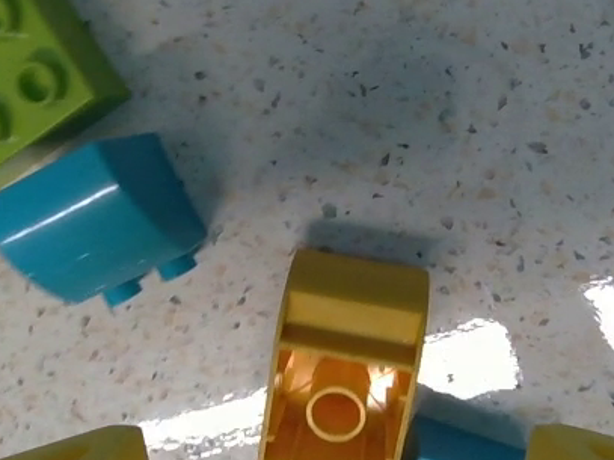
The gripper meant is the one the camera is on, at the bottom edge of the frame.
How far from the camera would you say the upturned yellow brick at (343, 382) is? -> 0.131 m
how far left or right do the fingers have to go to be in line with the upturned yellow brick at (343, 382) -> 0.002 m right
